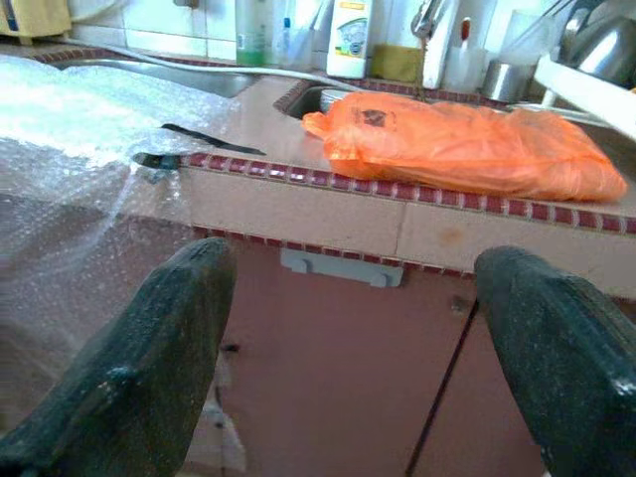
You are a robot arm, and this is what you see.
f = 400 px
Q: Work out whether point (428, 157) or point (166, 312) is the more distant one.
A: point (428, 157)
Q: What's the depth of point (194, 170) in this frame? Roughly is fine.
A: 37 cm
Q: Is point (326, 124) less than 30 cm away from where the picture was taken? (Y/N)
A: N
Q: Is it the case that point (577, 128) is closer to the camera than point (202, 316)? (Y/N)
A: N
